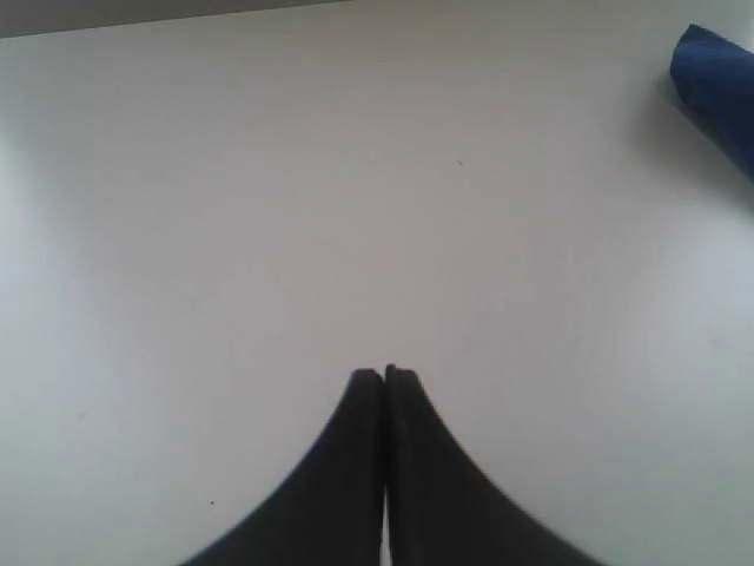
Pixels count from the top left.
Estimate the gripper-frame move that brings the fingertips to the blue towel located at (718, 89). 0.239 m to the right, 0.038 m up and 0.325 m forward
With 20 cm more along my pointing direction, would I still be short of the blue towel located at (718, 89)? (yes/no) yes
